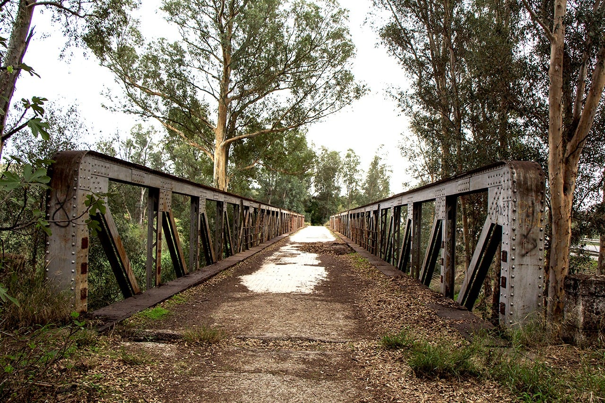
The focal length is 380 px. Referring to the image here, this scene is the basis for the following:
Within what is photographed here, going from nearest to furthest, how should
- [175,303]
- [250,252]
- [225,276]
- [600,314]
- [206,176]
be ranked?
[600,314], [175,303], [225,276], [250,252], [206,176]

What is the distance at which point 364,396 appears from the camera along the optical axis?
279cm

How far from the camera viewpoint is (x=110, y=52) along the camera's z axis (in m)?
16.8

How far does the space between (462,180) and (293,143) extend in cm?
2121

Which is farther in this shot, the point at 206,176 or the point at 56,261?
the point at 206,176

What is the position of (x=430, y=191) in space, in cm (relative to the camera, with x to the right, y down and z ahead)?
(233, -18, 699)

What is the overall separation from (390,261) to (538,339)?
7.58 metres

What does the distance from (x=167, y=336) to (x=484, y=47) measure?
9.87m

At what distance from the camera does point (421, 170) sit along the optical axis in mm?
28266

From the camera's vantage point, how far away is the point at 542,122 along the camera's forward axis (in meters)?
8.05

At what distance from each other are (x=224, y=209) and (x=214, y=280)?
337 cm

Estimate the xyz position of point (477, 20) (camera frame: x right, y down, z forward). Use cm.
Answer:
(535, -555, 1172)

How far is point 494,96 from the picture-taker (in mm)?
9023

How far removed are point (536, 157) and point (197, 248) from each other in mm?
7502

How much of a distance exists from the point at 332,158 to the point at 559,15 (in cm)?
6743

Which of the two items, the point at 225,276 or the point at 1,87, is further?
the point at 225,276

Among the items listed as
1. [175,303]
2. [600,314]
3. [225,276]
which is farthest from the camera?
[225,276]

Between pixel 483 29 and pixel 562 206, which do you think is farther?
pixel 483 29

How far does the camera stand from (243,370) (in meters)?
3.19

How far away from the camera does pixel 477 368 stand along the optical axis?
10.00 ft

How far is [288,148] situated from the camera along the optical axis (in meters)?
25.9

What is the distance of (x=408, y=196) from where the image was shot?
8.73 m

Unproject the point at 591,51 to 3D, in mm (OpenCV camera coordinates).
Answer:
(5055, -2625, 6719)
